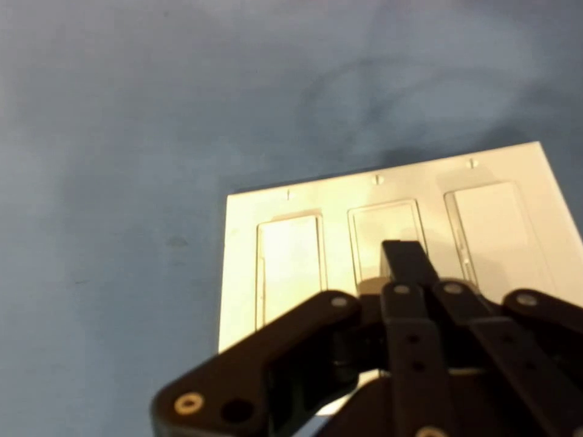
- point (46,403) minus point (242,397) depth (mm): 134
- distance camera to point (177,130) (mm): 291
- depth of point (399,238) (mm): 200
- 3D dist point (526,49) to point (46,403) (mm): 309
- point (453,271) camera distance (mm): 184
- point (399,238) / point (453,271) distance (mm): 28
